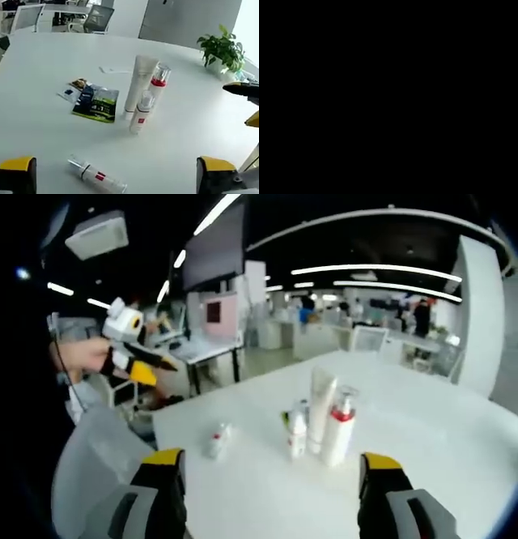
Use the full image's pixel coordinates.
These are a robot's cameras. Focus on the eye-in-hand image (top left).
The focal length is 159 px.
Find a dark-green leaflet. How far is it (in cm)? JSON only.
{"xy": [95, 102], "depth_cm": 46.8}
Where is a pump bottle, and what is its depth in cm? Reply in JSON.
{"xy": [154, 85], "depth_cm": 39.3}
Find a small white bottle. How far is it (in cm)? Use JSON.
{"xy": [140, 115], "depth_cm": 36.1}
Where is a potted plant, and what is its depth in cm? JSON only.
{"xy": [222, 46], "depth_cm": 89.7}
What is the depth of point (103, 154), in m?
0.33
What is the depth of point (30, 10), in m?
1.38
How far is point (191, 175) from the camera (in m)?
0.31
